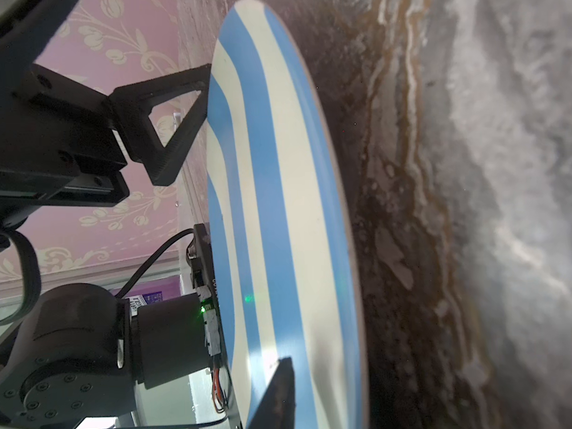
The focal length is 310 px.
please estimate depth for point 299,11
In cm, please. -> That's 10.4 centimetres.
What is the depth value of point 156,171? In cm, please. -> About 21.6 centimetres from the camera.
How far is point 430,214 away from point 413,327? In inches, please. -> Roughly 1.1 inches.
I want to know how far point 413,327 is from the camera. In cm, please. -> Somewhere near 7.4 centimetres.
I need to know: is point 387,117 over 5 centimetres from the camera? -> Yes
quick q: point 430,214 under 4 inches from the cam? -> Yes
